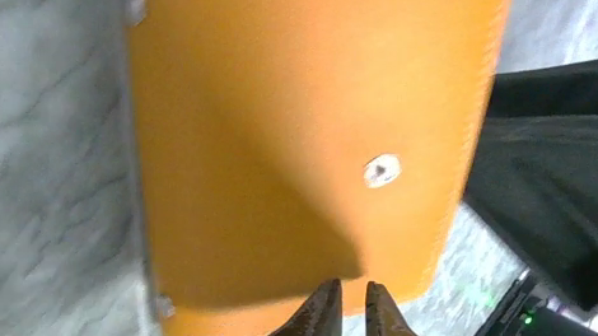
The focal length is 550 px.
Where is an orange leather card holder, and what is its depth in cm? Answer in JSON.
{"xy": [314, 36], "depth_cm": 11.1}
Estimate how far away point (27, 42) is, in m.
0.101
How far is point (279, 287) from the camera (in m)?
0.143
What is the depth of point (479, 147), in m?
0.171
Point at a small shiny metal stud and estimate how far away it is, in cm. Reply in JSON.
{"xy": [386, 167], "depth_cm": 13.8}
